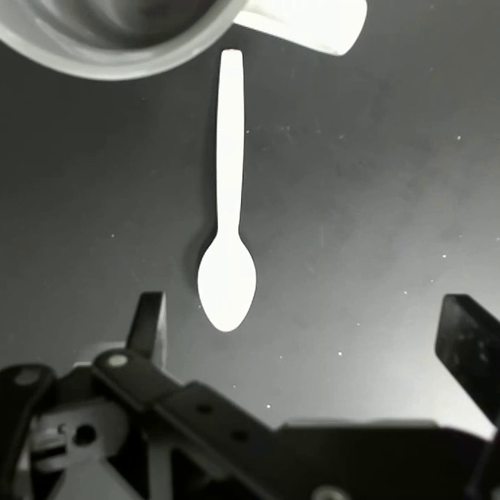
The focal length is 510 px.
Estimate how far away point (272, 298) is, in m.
0.292
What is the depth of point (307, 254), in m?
0.283
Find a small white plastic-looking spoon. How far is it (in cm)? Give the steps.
Pixel: (226, 271)
Endpoints: (226, 50), (226, 331)
Apparent size = 331 − 50 = 281 px
True size ≈ 15.1 cm
Depth = focal length × true size / apparent size = 510 × 15.1 / 281 = 27.4 cm
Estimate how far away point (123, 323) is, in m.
0.297
